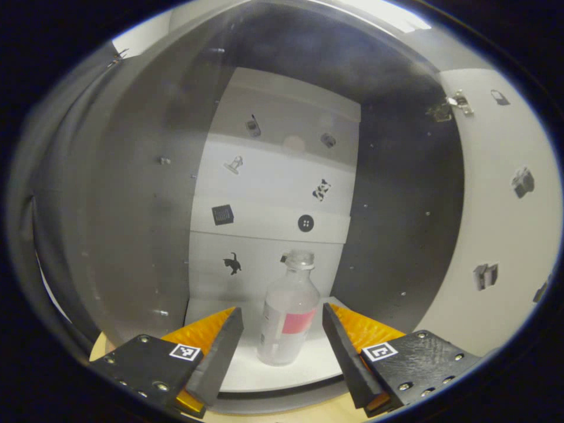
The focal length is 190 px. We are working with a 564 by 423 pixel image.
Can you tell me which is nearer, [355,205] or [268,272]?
[268,272]

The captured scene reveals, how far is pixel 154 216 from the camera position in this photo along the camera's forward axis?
0.134 metres

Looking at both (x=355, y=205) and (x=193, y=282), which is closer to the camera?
(x=193, y=282)

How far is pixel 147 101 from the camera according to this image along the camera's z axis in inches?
2.61

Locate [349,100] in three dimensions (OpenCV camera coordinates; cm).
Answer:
(20.2, -37.7, 44.2)

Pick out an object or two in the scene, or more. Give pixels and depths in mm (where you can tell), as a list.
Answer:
- open cabinet [143,194]
- opened door [501,223]
- bottle [288,314]: 171 mm
- white shelf floor [313,367]

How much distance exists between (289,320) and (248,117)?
1.412 ft

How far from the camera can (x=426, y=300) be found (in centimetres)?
20.3

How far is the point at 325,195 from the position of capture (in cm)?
43.7

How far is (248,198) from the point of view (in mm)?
378

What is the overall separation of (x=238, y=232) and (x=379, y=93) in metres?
0.521

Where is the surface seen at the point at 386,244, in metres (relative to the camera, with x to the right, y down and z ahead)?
(0.212, 0.074, 0.333)

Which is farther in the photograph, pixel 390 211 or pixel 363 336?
pixel 390 211

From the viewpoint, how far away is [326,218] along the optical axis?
1.442 feet

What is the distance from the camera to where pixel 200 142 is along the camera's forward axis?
11.28 inches

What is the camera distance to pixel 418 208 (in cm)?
27.0

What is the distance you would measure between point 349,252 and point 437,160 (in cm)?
32.1

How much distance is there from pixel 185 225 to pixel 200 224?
0.057m
